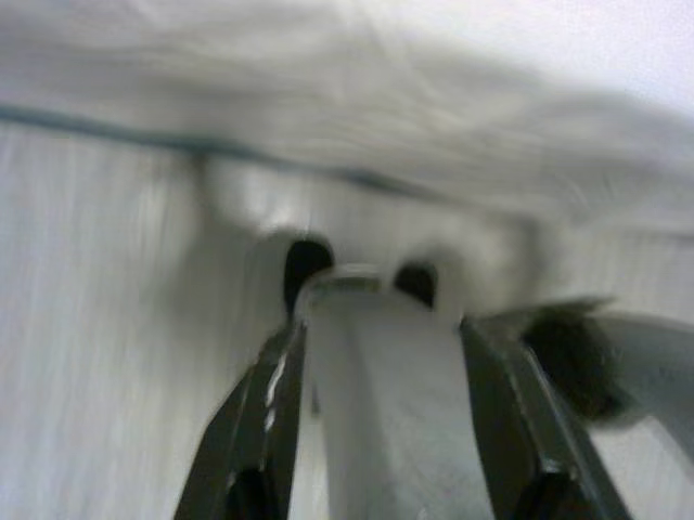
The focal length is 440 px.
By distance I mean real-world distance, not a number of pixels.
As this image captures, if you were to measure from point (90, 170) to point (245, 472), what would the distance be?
550 mm

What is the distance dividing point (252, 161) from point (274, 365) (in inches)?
19.71

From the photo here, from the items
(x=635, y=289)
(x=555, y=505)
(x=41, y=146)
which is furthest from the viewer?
(x=635, y=289)

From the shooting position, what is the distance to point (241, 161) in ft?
1.81

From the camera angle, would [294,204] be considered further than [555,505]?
Yes

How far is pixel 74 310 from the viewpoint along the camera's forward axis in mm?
528

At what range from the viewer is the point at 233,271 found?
1.853 feet

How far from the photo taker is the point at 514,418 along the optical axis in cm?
7.8

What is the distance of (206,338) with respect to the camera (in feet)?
1.85

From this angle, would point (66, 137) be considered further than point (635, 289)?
No

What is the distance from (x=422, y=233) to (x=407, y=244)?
27 mm

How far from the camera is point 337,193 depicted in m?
0.58

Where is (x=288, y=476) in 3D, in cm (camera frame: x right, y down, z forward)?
(-1.2, 4.2, 8.6)

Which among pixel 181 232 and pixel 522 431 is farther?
pixel 181 232

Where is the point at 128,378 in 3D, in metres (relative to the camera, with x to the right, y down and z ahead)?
(-0.272, 0.146, 0.547)

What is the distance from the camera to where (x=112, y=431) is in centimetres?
54.6

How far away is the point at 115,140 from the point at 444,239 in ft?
1.42

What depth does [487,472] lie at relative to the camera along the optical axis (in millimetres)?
90

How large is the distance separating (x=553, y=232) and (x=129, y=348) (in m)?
0.61

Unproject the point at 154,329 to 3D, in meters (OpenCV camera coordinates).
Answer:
(-0.241, 0.086, 0.550)

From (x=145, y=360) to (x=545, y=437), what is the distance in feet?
1.85

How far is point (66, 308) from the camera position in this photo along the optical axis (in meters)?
0.53

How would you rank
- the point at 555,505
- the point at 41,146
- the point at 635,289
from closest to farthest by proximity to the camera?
the point at 555,505 → the point at 41,146 → the point at 635,289
